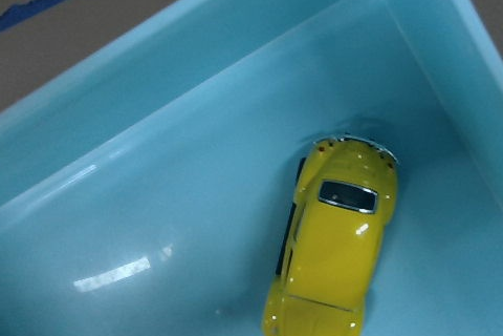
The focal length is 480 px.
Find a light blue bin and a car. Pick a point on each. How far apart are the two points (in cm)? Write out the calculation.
Light blue bin: at (137, 179), depth: about 24.6 cm
Car: at (343, 207), depth: about 21.2 cm
Difference in the image plane: about 10.3 cm
Depth difference = 24.6 - 21.2 = 3.4 cm
Straight-line distance = sqrt(difference in the image plane^2 + depth difference^2) = sqrt(10.3^2 + 3.4^2) = 10.8 cm
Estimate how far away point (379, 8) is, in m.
0.234
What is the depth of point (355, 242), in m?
0.212
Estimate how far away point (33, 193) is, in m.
0.249
